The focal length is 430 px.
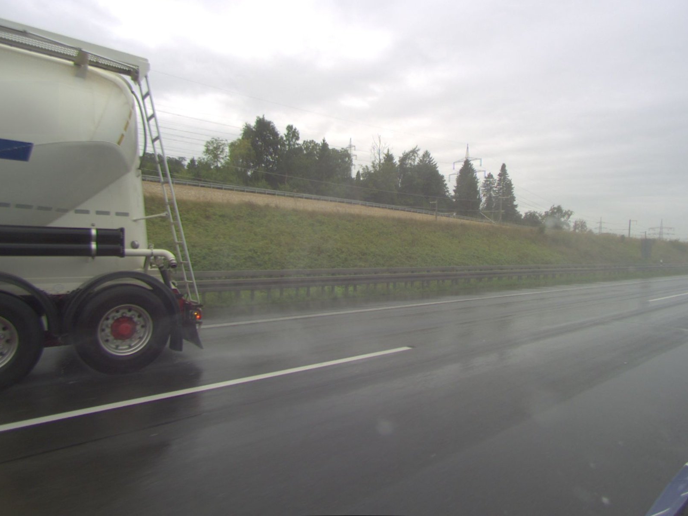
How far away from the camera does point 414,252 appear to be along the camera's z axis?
23188mm

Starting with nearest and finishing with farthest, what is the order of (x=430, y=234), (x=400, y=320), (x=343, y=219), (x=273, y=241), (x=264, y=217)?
(x=400, y=320)
(x=273, y=241)
(x=264, y=217)
(x=343, y=219)
(x=430, y=234)

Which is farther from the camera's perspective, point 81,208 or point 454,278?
point 454,278

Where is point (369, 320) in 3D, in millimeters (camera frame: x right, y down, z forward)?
(550, 1277, 8991)

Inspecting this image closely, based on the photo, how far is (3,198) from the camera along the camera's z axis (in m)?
4.58

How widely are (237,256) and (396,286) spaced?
612cm

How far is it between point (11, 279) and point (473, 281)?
1792 cm

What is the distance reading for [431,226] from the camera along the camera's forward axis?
29.2 m

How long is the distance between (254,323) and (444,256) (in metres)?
17.3

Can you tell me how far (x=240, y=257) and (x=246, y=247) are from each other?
85 cm

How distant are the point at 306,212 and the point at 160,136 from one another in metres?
17.9

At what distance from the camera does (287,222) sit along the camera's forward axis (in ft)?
69.5

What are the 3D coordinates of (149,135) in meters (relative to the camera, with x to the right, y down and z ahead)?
(-2.41, -1.47, 5.38)

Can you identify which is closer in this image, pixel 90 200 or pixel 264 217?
pixel 90 200

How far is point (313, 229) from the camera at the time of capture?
21475mm

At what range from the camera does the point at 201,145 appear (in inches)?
237

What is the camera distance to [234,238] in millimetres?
17340

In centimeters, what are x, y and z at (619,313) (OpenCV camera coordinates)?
(689, 133, 1048)

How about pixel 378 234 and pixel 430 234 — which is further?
pixel 430 234

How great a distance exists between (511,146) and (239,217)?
60.3 ft

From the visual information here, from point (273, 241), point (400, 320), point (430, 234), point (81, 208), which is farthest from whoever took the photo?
point (430, 234)

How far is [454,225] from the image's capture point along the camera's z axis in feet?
103

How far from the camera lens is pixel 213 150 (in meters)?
6.20
